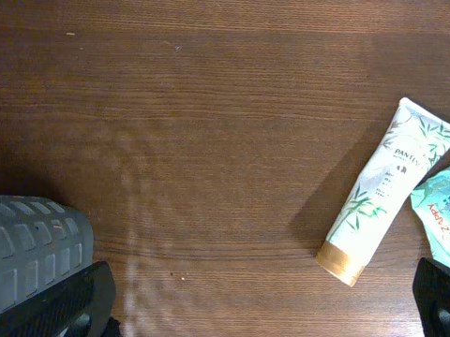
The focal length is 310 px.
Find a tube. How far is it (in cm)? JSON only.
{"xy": [420, 137], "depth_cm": 33.1}
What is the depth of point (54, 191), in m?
0.351
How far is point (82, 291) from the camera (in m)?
0.082
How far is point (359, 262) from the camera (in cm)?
31.3
